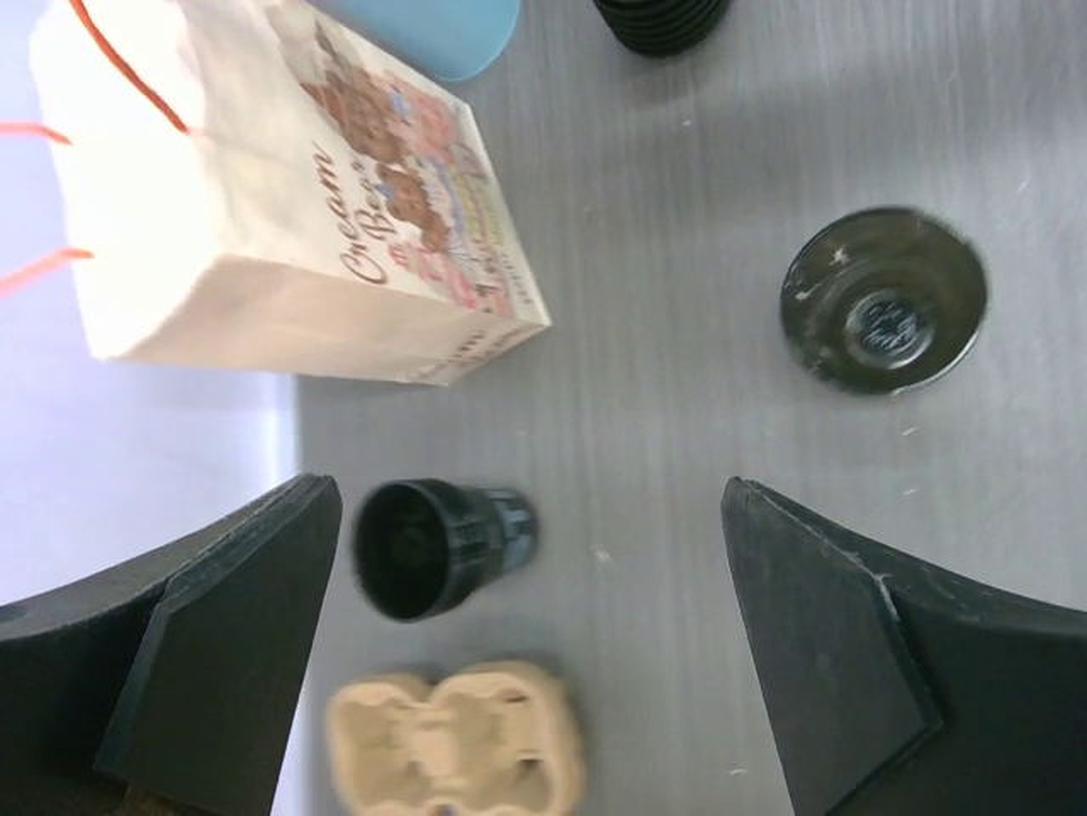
<question>How broad is the cup at x=432, y=544?
A: 264 mm
B: 143 mm
C: 78 mm</question>
<answer>C: 78 mm</answer>
<question>How far off is the black round lid at x=885, y=293 from whoever took this picture?
A: 390 mm
B: 632 mm</question>
<answer>A: 390 mm</answer>
<question>Please tell me how long the cup at x=432, y=544 is.
A: 271 mm
B: 393 mm
C: 129 mm
D: 187 mm</question>
<answer>C: 129 mm</answer>
